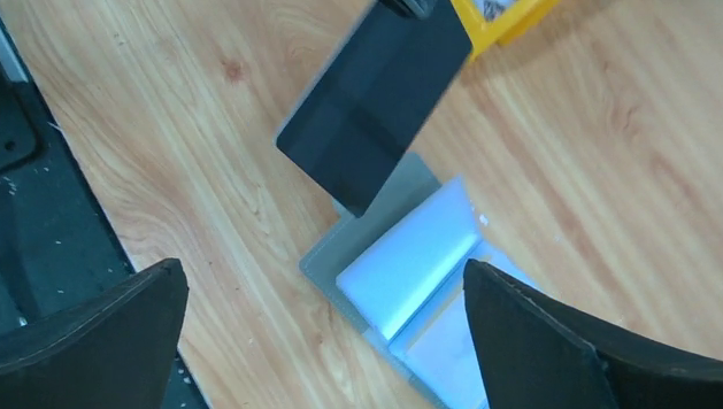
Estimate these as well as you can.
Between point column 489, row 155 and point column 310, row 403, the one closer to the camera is point column 310, row 403.
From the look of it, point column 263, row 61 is 33.8cm from the camera.
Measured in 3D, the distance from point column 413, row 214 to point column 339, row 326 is 8.6cm.
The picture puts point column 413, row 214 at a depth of 27.7cm.
